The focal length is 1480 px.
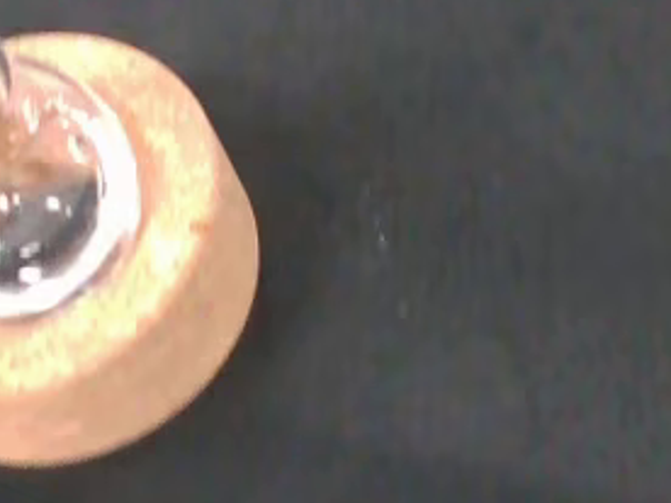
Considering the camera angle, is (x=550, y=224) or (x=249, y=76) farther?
(x=249, y=76)

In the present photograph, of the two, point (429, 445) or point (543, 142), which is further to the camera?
point (543, 142)

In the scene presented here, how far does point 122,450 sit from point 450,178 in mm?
84

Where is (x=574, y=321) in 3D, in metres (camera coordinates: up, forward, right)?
(-0.013, 0.277, 0.045)

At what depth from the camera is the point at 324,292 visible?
0.958 ft

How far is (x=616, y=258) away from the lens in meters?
0.282

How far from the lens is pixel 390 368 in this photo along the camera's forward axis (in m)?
0.280

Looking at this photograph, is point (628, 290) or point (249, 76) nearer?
point (628, 290)

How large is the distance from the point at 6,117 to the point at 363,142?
8.0 cm

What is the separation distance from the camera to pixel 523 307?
11.06 inches

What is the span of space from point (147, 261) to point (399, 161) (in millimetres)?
63

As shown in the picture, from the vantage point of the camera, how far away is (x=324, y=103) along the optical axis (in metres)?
0.315

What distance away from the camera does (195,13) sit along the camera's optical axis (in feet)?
1.100

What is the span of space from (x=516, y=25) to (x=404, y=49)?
24 millimetres

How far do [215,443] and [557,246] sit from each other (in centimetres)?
7.6

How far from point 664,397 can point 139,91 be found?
0.114m

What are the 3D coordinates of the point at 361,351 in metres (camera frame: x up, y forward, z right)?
(-0.019, 0.284, 0.005)

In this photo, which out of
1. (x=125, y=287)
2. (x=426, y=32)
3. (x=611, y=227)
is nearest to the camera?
(x=125, y=287)

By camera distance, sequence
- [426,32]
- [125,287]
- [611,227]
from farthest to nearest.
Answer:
[426,32]
[611,227]
[125,287]

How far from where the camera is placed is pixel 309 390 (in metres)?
0.282

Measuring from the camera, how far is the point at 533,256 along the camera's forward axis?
0.939 ft

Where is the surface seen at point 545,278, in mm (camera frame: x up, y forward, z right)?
(-5, 283, 40)

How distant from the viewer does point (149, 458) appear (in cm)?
28.2
